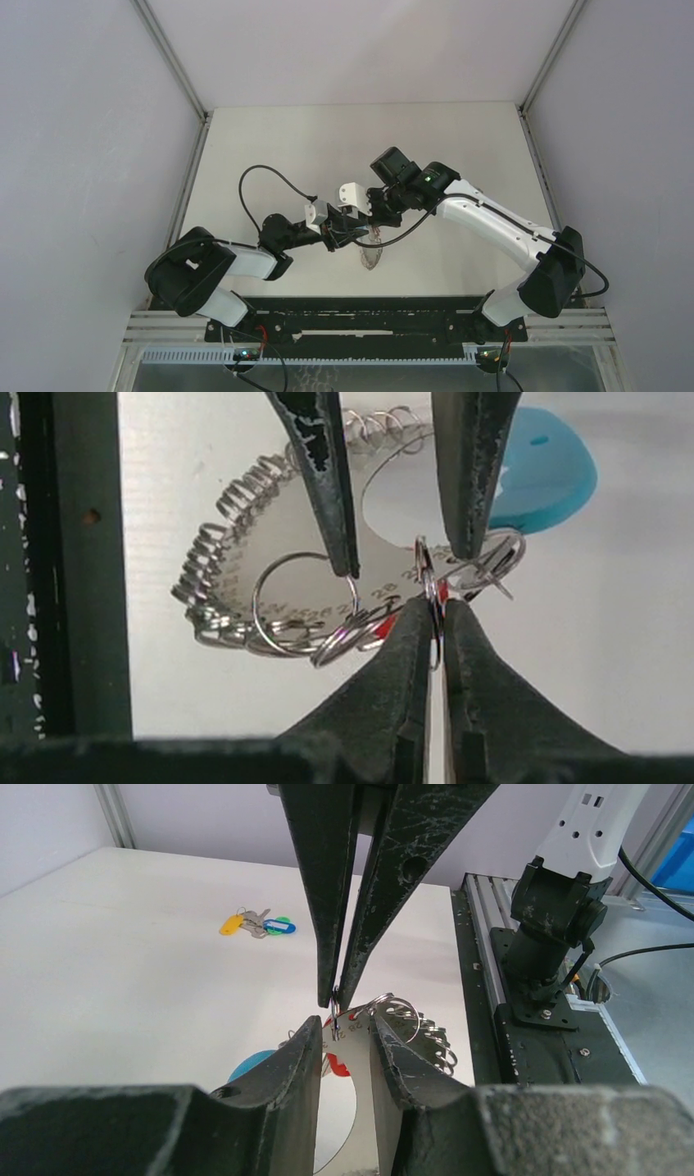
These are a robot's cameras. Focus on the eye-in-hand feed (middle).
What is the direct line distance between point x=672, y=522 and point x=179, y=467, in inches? approximately 9.3 in
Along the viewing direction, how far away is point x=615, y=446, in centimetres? approximately 30.1 cm
